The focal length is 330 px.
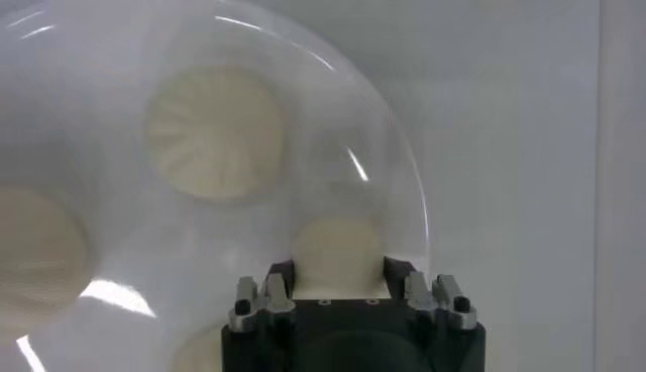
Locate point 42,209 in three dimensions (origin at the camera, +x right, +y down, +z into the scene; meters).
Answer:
(-0.157, 0.010, 0.183)

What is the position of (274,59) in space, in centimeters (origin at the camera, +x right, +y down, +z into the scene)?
(-3.2, -8.2, 20.6)

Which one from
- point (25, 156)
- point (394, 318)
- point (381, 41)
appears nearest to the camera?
point (394, 318)

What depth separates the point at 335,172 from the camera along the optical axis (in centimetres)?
23.1

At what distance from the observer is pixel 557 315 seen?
315 mm

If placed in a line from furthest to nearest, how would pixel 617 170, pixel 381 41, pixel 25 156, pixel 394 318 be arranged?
pixel 617 170 → pixel 381 41 → pixel 25 156 → pixel 394 318

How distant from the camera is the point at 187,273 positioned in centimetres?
21.2

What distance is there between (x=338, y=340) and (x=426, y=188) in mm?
162

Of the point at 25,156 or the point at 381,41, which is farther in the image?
the point at 381,41

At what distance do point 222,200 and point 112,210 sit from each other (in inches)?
2.49

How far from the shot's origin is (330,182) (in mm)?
231

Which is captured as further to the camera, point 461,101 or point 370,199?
point 461,101

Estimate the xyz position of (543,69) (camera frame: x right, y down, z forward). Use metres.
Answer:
(0.192, -0.108, 0.289)

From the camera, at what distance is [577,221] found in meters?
0.31

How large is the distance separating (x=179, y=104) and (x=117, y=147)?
0.142 ft

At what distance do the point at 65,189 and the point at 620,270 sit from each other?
0.45m

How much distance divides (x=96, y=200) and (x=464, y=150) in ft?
0.86

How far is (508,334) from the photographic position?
0.30m

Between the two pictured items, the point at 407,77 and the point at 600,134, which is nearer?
the point at 407,77

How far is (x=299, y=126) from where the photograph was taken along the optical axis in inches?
8.69

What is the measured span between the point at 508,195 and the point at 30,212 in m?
0.34

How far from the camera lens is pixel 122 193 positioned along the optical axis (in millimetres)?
197

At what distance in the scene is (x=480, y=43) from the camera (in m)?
0.27
